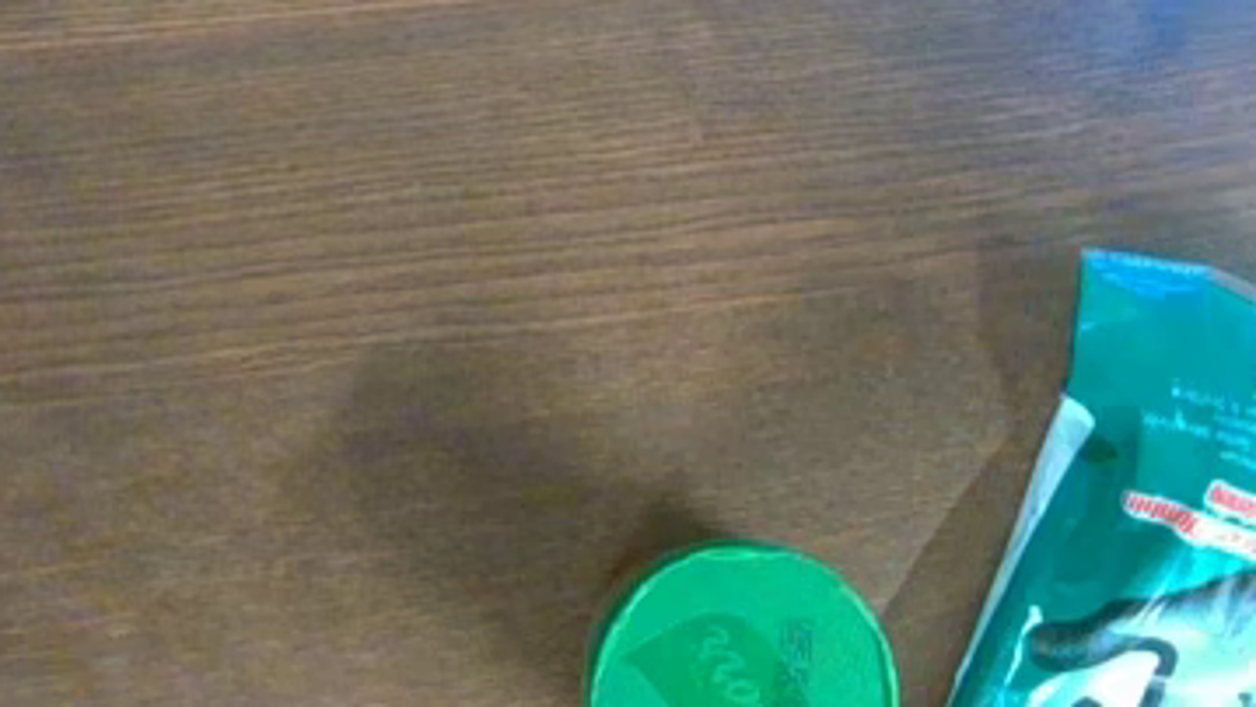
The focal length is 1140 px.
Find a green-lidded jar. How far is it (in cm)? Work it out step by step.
Pixel: (739, 656)
Endpoints: (589, 703), (897, 703)
Apparent span = 897 - 589 = 308 px
Real span ≈ 6.6 cm
Distance from the camera = focal length × real span / apparent span = 1140 × 6.6 / 308 = 24.4 cm
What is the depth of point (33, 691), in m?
0.301
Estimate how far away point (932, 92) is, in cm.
35.7
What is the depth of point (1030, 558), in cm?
32.0
